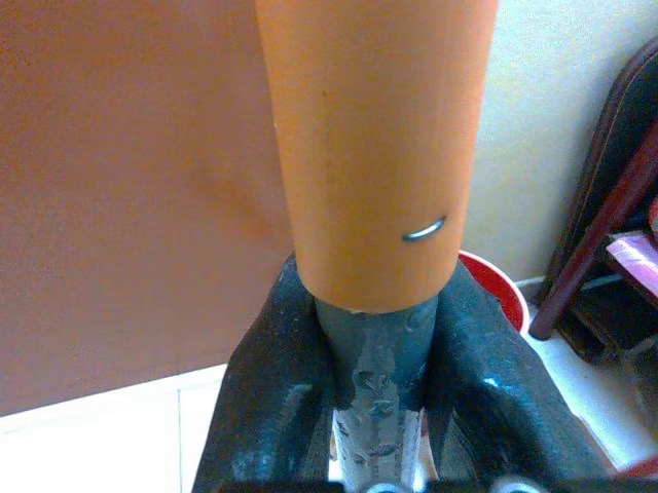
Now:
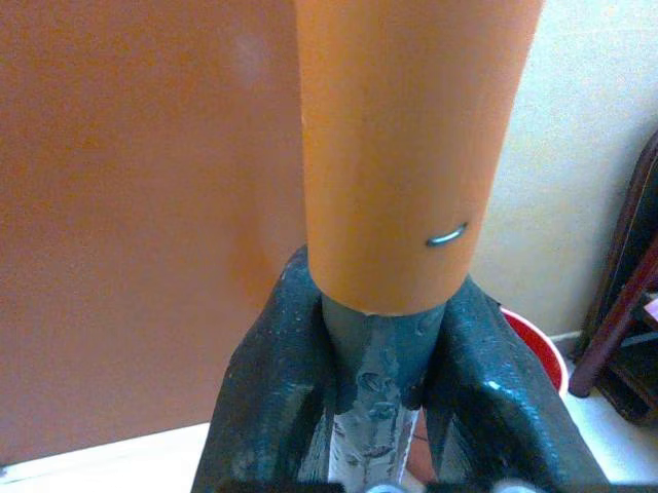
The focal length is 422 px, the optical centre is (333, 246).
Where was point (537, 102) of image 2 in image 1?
[505, 24]
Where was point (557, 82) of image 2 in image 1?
[528, 1]
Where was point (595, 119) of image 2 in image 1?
[567, 46]
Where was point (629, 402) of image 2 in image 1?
[587, 342]
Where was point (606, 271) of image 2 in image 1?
[571, 213]
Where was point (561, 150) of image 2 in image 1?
[530, 81]
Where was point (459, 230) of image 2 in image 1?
moved
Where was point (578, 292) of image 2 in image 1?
[543, 236]
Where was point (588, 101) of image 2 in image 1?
[560, 24]
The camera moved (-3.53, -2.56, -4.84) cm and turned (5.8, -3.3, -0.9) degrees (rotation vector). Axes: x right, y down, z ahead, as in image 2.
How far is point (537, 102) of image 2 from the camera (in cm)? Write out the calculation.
Match in image 1: (505, 24)
Lens distortion: small
Corrected for the turn = (505, 24) rotated by (-5.8, 3.3, 0.9) degrees = (528, 74)
Disparity in y = 74 - 102 = -28 px
Pixels from centre = 74 - 246 = -172 px
Depth = (focal length * move down - pixels from centre * move ahead) / disparity = (422 * (-2.56) - (-172) * (-4.84)) / (-28) = (-1080.32 - 832.48) / (-28) = -1912.8 / (-28) = 68.3 cm
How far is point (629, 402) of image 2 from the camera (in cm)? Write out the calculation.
Match in image 1: (587, 342)
Lens distortion: small
Corrected for the turn = (587, 342) rotated by (-5.8, 3.3, 0.9) degrees = (628, 397)
Disparity in y = 397 - 402 = -5 px, too small to triangulate
Estimated depth ~ 88.1 cm
